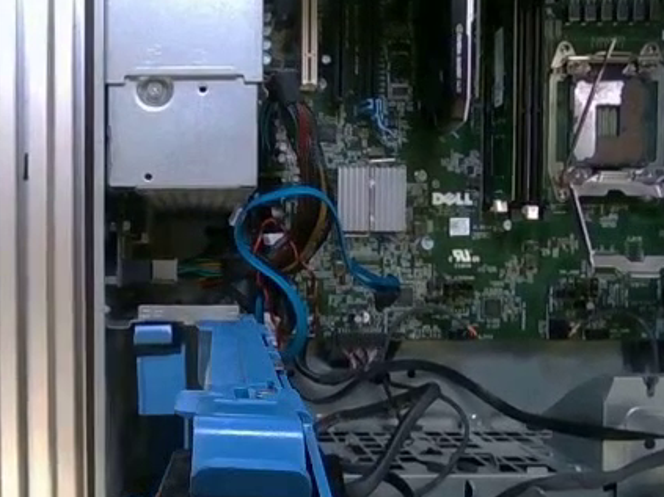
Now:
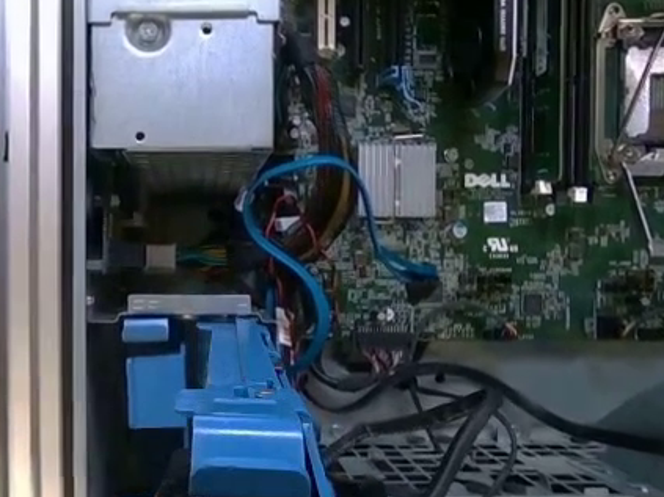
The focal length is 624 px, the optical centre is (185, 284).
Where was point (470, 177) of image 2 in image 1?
[437, 196]
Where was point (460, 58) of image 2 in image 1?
[426, 94]
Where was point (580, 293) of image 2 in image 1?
[534, 299]
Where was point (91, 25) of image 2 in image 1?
[108, 85]
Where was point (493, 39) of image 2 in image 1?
[451, 82]
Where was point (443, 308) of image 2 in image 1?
[413, 311]
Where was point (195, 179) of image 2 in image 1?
[193, 204]
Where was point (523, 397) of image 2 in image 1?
[484, 390]
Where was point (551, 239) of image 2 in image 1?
[509, 250]
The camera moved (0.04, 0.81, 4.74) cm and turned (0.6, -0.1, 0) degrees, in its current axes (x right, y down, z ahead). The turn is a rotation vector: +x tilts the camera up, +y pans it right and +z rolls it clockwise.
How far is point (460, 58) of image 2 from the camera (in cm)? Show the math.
Same point in image 1: (426, 94)
Lens distortion: small
With the camera's turn undone = (426, 94) rotated by (-0.6, 0.1, 0) degrees = (426, 101)
Shift in y = 101 − 58 = 43 px
Pixels from centre = 101 − 284 = -183 px
Depth = (focal length × move down − pixels from centre × move ahead) / shift = (624 × 0.81 − (-183) × 4.74) / 43 = (505.44 − (-867.42)) / 43 = 1372.86 / 43 = 31.9 cm
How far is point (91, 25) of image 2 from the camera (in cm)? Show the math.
Same point in image 1: (108, 85)
Lens distortion: small
With the camera's turn undone = (108, 85) rotated by (-0.6, 0.1, 0) degrees = (109, 92)
Shift in y = 92 − 25 = 67 px
Pixels from centre = 92 − 284 = -192 px
Depth = (focal length × move down − pixels from centre × move ahead) / shift = (624 × 0.81 − (-192) × 4.74) / 67 = (505.44 − (-910.08)) / 67 = 1415.52 / 67 = 21.1 cm
